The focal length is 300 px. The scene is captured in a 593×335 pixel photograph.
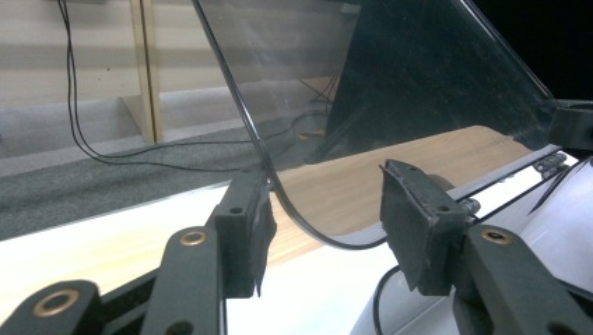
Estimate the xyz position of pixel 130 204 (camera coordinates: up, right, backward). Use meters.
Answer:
(-0.130, -0.588, -1.069)

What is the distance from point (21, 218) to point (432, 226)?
1266 millimetres

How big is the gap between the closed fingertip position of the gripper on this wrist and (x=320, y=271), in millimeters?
103

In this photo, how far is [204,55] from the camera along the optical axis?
4.040 ft

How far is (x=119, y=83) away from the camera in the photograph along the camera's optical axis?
43.25 inches

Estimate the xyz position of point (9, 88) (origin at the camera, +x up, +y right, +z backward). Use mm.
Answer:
(242, -878, -921)

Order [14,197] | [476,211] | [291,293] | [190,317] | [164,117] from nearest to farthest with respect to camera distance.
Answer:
[190,317], [476,211], [291,293], [14,197], [164,117]

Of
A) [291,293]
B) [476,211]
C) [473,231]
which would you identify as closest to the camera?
[473,231]

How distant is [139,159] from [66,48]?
46.9 cm

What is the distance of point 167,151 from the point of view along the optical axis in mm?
1325

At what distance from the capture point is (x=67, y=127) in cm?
131.1

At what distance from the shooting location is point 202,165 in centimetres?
130.5

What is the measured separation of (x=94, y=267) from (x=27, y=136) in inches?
56.44

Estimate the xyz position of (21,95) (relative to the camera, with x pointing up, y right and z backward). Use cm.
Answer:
(22.8, -86.7, -94.9)

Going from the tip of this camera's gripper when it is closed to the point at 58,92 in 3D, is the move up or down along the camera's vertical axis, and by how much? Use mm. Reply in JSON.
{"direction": "up", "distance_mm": 256}

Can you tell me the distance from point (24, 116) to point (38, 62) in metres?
0.556

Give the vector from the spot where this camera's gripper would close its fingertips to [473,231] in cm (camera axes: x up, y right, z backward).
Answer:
(-0.7, 3.1, 4.4)

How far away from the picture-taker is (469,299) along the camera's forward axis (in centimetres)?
6.7

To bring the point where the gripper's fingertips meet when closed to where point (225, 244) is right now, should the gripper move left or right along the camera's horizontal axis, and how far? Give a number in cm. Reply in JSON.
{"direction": "left", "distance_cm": 2.7}

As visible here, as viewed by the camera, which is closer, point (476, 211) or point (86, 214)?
point (476, 211)

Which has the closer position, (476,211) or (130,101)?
(476,211)

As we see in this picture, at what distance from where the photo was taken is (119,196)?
3.568 ft

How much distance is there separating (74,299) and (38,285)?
16.8 cm

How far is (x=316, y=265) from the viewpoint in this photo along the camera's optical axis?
200mm

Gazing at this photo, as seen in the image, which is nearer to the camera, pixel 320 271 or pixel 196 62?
pixel 320 271

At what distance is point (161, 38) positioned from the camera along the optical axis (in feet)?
3.603

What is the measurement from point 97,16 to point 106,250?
103.1 cm
